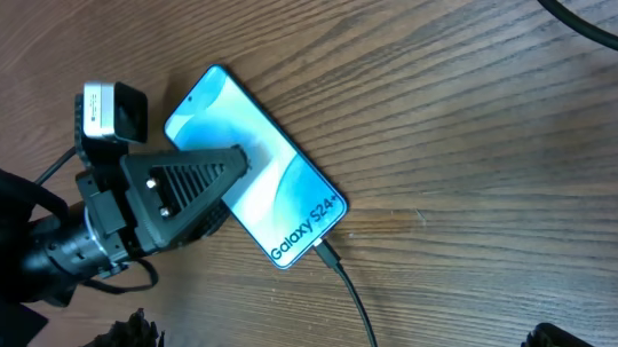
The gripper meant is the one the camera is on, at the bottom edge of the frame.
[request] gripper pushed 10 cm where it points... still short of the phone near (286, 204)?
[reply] Yes.
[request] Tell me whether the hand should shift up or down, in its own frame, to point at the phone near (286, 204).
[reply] Down.
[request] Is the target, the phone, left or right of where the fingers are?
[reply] Left.
